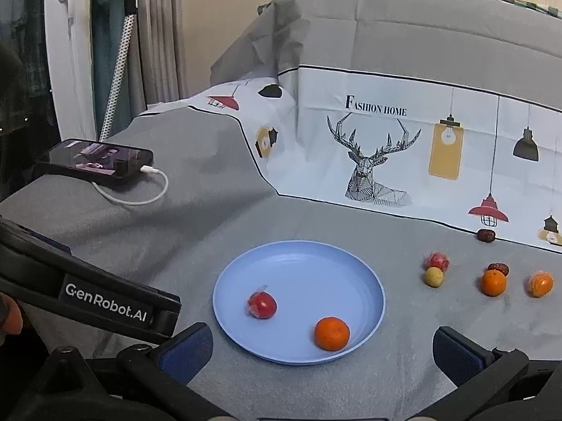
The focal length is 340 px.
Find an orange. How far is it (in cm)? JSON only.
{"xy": [331, 333], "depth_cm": 33.8}
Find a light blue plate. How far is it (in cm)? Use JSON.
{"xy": [300, 275], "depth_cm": 43.5}
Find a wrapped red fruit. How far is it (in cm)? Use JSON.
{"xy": [262, 305], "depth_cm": 36.7}
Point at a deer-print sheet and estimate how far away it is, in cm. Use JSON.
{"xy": [417, 157], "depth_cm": 63.0}
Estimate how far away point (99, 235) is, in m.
0.30
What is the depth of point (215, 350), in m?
0.33
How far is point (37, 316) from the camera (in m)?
0.22
